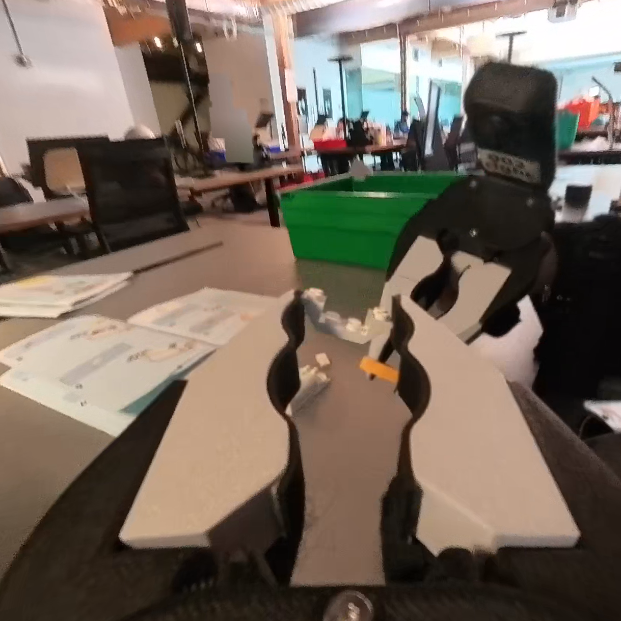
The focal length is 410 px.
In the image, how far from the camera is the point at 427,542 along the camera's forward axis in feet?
0.23

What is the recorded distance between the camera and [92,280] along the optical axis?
0.65 m

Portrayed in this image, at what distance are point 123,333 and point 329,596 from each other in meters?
0.38

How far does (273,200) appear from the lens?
3889mm

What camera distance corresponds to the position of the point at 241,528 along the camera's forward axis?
0.211 feet

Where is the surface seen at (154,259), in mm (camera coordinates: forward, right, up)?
(744, -260, 81)

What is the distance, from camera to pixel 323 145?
15.702 ft

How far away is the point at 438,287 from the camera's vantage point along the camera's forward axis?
0.28 meters

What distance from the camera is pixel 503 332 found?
0.26 meters

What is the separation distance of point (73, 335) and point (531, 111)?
39.4cm

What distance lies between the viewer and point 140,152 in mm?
2173

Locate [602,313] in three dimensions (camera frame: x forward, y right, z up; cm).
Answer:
(27.5, 21.2, -0.3)

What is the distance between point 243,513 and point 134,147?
2.36m

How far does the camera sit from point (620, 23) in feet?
15.68

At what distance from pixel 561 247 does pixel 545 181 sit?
66 mm

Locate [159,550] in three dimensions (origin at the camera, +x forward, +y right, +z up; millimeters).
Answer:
(62, -22, -36)
